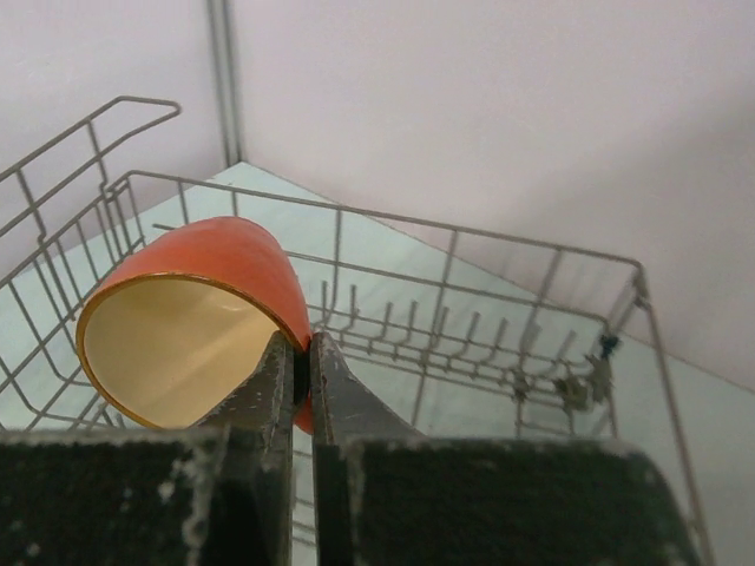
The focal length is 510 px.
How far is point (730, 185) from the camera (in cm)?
45.2
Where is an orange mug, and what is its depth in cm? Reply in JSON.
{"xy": [184, 313], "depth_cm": 17.0}
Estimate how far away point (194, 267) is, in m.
0.128
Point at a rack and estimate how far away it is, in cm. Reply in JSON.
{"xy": [438, 327], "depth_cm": 58.3}
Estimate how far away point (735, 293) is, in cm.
49.1
